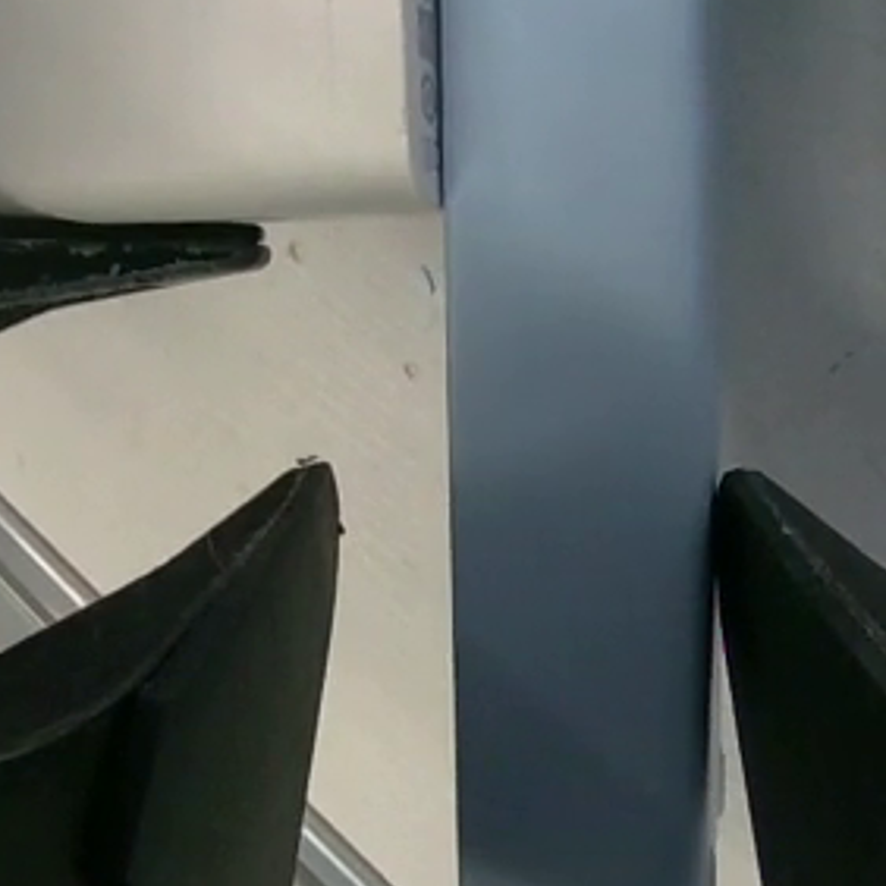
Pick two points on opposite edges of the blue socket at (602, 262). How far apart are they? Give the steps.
Actual size: about 2.6 cm
Endpoints: (447, 262), (708, 262)
Size in the image = 708 - 447 = 261 px
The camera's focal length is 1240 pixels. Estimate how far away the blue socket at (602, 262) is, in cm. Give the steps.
Distance = focal length * actual size / size in the image = 1240 * 2.6 / 261 = 12.4 cm
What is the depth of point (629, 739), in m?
0.130
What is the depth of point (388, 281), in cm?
20.5
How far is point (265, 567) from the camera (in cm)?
11.1
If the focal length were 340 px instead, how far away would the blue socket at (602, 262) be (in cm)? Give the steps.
Distance = focal length * actual size / size in the image = 340 * 2.6 / 261 = 3.4 cm
